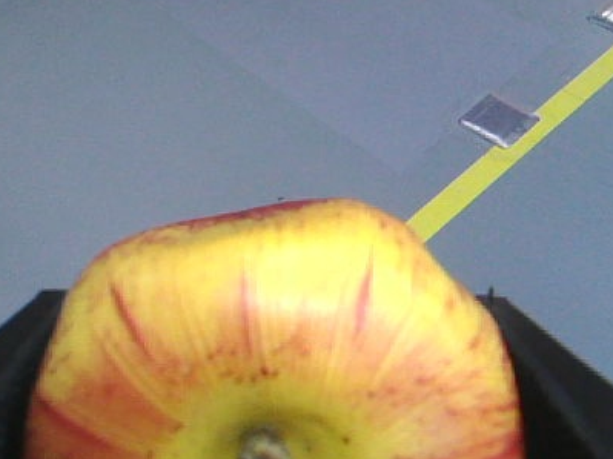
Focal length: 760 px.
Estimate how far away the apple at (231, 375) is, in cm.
9.3
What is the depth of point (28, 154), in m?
1.632
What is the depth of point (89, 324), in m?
0.094
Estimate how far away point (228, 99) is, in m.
1.693
